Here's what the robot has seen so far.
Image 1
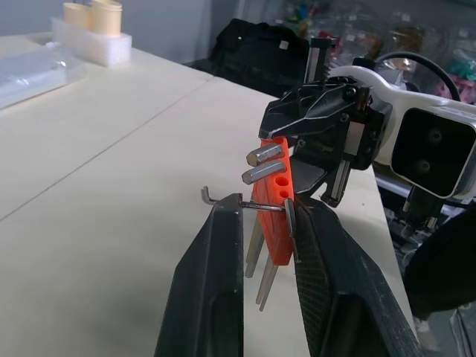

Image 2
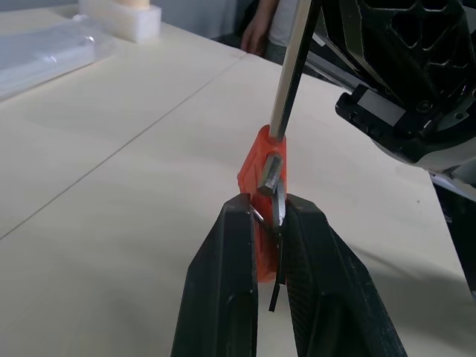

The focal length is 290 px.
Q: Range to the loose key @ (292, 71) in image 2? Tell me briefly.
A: That's 0.072 metres.
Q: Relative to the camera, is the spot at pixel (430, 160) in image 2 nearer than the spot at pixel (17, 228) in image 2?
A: yes
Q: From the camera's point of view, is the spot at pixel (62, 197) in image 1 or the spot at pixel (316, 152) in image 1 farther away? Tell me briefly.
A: Looks like the spot at pixel (62, 197) in image 1.
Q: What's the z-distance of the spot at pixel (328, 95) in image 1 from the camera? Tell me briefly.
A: 0.133 metres from the camera.
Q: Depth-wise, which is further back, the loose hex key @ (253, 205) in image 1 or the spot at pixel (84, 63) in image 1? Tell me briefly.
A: The spot at pixel (84, 63) in image 1.
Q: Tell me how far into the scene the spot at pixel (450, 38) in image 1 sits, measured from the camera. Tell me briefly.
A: Its depth is about 0.955 metres.
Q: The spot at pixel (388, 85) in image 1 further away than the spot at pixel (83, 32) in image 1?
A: no
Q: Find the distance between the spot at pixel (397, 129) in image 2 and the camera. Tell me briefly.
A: Estimated at 0.102 metres.
